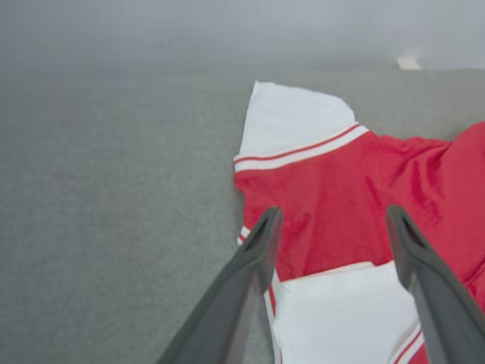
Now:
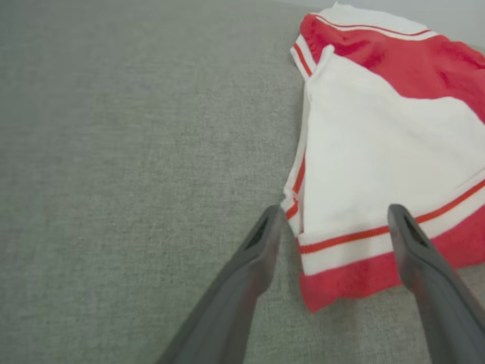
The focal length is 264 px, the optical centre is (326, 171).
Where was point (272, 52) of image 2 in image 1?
[219, 230]
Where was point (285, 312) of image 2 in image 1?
out of view
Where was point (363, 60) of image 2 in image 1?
[309, 222]
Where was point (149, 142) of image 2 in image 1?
out of view
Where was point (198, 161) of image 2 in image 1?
out of view
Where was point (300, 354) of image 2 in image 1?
out of view
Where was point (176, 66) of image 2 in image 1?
[131, 299]
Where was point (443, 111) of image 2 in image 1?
[380, 278]
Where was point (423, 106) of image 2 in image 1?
[365, 280]
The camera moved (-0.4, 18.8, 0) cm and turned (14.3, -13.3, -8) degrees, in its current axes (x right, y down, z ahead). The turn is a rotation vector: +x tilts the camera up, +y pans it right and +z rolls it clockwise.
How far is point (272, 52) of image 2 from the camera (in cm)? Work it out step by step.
Match in image 1: (219, 230)
Lens distortion: small
Corrected for the turn = (219, 230) rotated by (-14.3, 13.3, 8) degrees = (268, 286)
Disparity in y = 286 − 52 = 234 px
Pixels from centre = 286 − 171 = 115 px
Depth = (focal length × move down − pixels from centre × move ahead) ÷ disparity = (264 × 18.8 − 115 × 0) ÷ 234 = (4963.2 − 0) ÷ 234 = 4963.2 ÷ 234 = 21.2 cm
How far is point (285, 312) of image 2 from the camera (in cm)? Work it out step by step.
Match in image 1: out of view, so can't triangulate
Estimated depth ≈ 10.7 cm
